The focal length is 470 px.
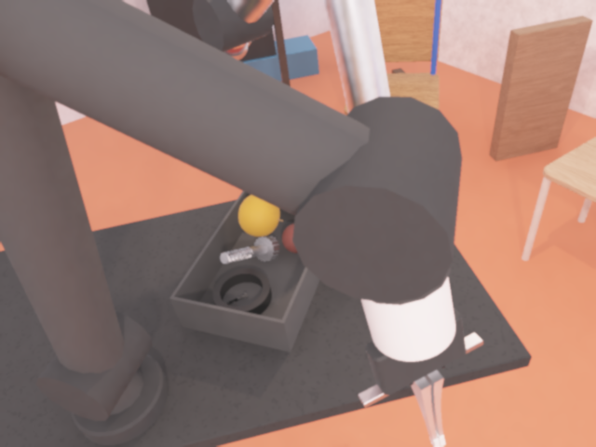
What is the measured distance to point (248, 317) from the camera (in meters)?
0.718

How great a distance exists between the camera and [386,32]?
7.656ft

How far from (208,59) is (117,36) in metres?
0.053

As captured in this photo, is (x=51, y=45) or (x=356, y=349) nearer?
(x=51, y=45)

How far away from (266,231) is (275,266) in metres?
0.074

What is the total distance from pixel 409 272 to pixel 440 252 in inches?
1.07

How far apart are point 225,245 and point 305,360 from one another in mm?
291

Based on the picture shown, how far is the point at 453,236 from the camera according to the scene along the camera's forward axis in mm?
295

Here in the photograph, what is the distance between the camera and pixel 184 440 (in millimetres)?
658

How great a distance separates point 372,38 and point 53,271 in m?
0.617

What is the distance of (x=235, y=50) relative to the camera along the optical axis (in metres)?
1.056

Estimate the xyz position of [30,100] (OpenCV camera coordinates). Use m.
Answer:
(-0.193, -0.089, 0.340)

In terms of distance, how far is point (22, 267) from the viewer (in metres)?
0.442

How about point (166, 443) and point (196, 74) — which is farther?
point (166, 443)

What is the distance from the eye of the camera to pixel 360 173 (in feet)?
0.912

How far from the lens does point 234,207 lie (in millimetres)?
922

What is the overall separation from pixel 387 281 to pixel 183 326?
572 mm

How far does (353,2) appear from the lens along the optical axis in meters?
0.761

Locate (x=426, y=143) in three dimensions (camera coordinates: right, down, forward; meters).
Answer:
(0.084, -0.052, 0.307)

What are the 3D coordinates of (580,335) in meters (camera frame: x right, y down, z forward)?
(1.028, 0.408, 1.710)
